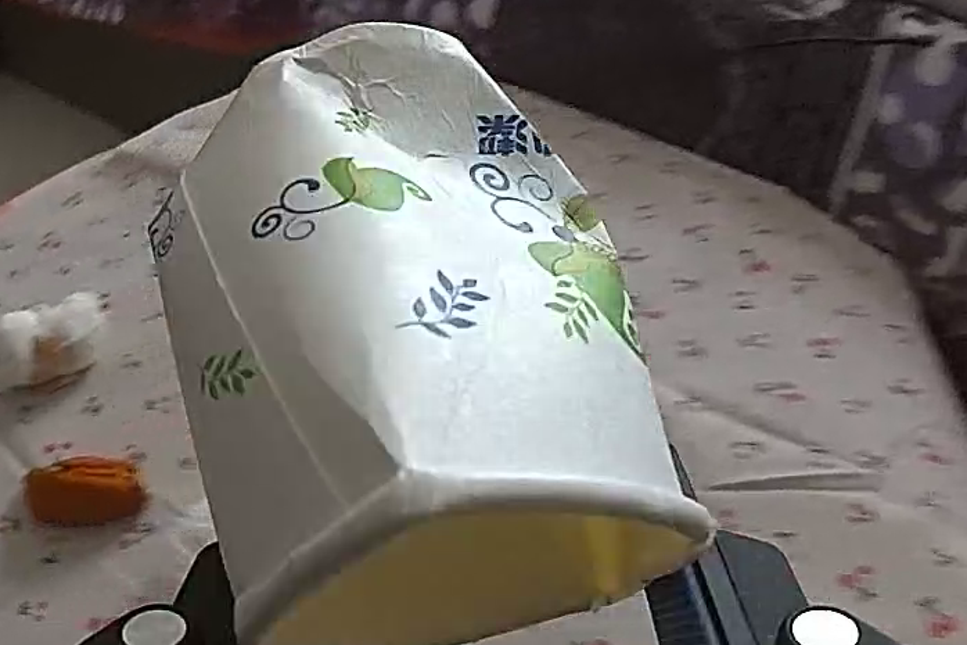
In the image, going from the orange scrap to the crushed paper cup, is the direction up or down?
up
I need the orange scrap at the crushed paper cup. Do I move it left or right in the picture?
right
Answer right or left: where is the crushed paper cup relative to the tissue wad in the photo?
right
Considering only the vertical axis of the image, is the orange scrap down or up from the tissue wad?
down
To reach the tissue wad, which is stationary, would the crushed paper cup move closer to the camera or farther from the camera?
farther
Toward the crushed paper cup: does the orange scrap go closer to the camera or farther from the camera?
closer
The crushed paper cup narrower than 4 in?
yep
